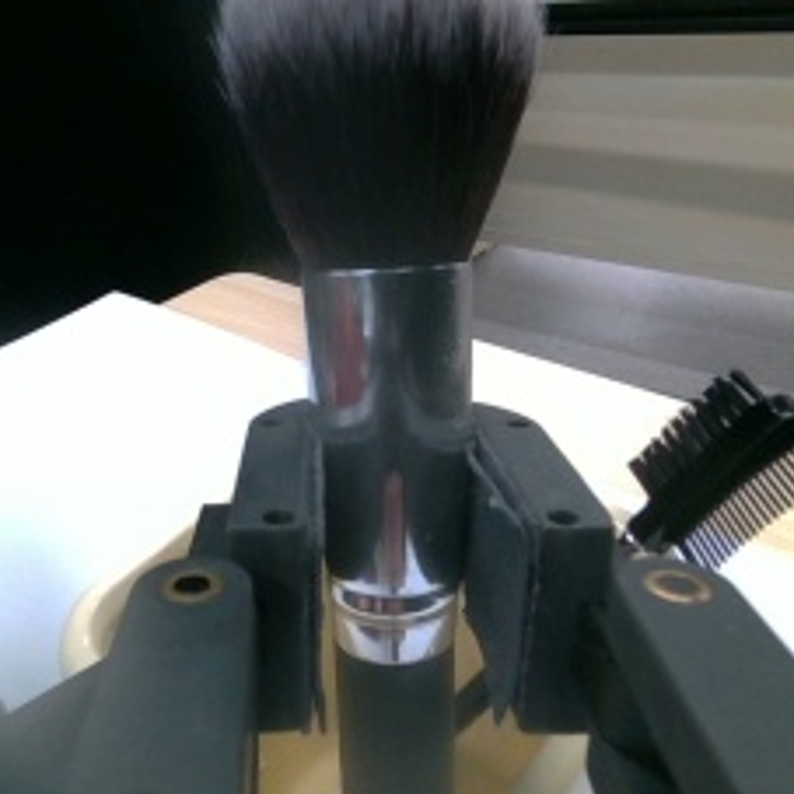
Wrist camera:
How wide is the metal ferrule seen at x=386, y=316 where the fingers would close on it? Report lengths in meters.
Approx. 0.016 meters.
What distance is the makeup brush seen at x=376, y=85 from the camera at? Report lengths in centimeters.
Approx. 7.2 centimeters.
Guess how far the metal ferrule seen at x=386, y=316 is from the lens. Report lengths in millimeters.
Approx. 81 millimeters.
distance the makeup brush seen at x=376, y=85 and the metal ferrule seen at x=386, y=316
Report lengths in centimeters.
Approx. 2.3 centimeters.
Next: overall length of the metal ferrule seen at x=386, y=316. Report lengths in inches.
Approx. 1.8 inches.
